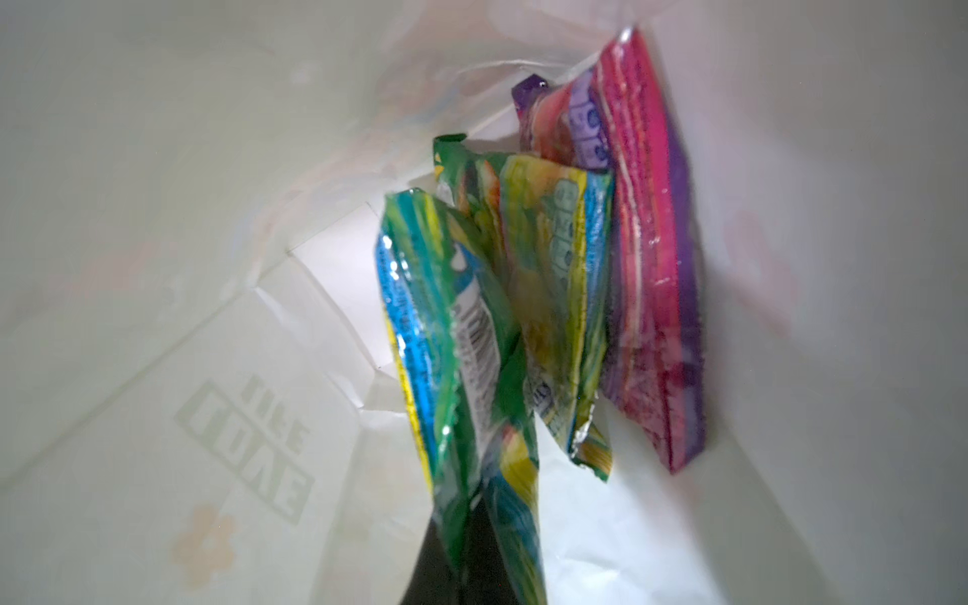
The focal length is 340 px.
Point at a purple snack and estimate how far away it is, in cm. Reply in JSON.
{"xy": [654, 262], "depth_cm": 9.6}
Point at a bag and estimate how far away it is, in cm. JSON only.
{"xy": [209, 367], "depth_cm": 16.2}
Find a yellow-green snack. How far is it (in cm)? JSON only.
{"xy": [472, 367], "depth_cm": 6.8}
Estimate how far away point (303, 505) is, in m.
0.176
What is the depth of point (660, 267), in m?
0.096
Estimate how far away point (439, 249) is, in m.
0.068
